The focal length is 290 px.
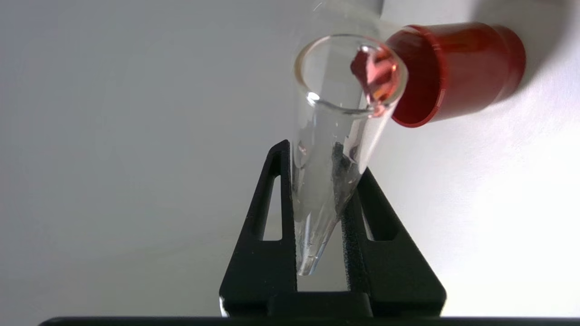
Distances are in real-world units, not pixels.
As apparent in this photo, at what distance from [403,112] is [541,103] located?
10.4 cm

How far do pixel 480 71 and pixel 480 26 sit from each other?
50mm

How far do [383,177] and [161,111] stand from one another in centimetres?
34.2

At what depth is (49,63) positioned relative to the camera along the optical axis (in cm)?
30.7

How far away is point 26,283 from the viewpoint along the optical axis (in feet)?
1.534

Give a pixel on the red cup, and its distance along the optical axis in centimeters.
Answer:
(457, 72), 21.0 centimeters

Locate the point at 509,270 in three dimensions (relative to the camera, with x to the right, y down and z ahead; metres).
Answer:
(0.226, 0.111, 0.294)

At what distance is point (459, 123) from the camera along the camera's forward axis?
12.23 inches

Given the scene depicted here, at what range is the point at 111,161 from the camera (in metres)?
0.395

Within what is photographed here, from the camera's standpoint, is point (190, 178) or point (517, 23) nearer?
point (517, 23)

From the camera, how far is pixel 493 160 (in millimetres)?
283

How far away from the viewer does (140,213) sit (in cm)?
46.1

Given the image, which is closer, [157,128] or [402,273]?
[402,273]

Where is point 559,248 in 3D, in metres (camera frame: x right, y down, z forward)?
(0.231, 0.075, 0.246)

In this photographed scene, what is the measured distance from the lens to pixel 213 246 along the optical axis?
1.858 ft

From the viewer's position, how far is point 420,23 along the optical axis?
0.332 m

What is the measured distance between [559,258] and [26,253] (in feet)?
2.156

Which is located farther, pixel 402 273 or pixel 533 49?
pixel 533 49
